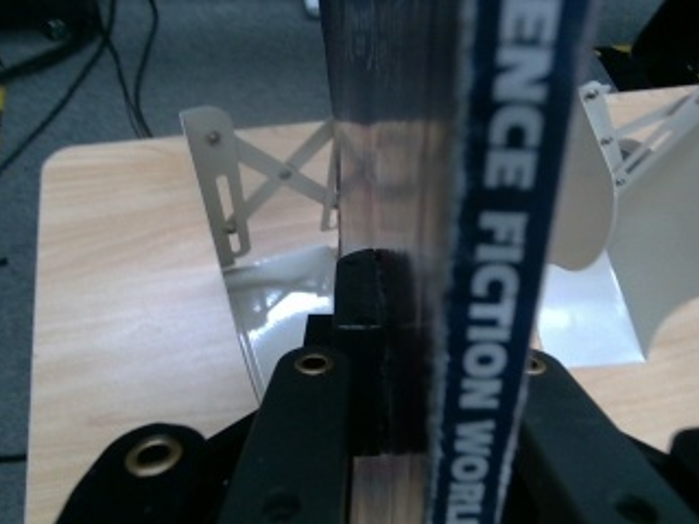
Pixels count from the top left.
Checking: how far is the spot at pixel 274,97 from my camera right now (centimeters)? It's 126.9 cm away.
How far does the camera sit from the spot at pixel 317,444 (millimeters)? It's 58 mm away.
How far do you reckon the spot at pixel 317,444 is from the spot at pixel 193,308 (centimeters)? It comes to 31.9 cm.
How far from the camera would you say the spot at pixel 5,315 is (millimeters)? Looks like 925 mm.
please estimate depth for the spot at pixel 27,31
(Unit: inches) That's 49.5 in.
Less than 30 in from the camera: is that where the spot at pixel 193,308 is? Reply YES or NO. YES
